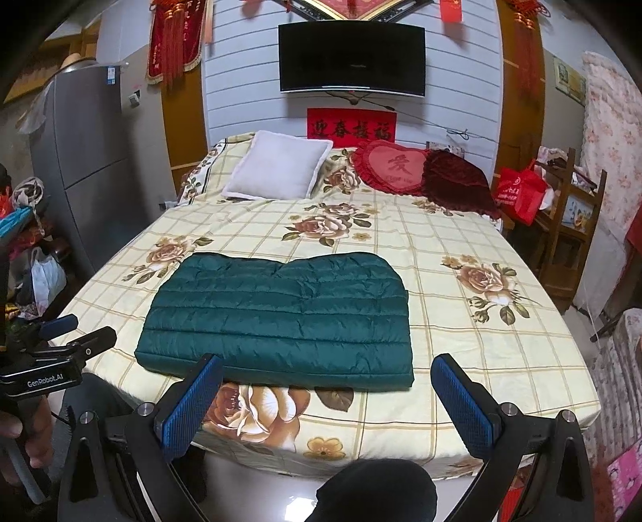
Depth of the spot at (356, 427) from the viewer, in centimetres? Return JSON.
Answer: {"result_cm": 29.5}
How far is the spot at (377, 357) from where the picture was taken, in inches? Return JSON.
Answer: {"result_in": 12.6}
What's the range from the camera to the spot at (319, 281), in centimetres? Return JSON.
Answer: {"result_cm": 43.4}
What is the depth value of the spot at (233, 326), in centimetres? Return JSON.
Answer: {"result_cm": 33.4}
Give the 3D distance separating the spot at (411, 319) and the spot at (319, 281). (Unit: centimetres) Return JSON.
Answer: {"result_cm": 19.1}
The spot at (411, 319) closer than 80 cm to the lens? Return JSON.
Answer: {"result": true}
